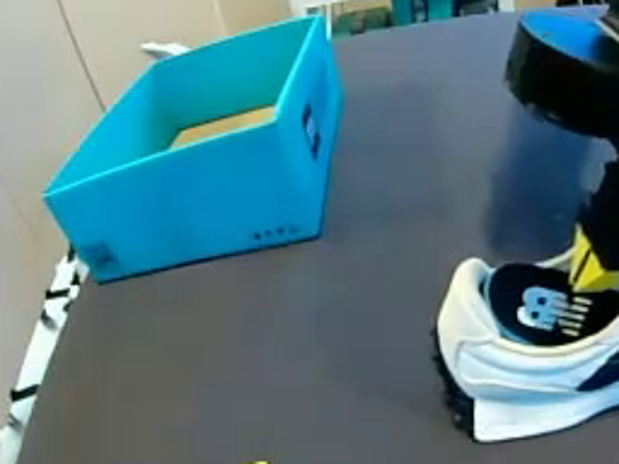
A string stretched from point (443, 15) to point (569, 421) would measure 1753mm.
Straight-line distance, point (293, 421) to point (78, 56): 2523mm.
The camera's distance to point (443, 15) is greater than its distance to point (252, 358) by 1300mm.
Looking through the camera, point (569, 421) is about 288mm away.
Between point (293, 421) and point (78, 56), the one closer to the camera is point (293, 421).
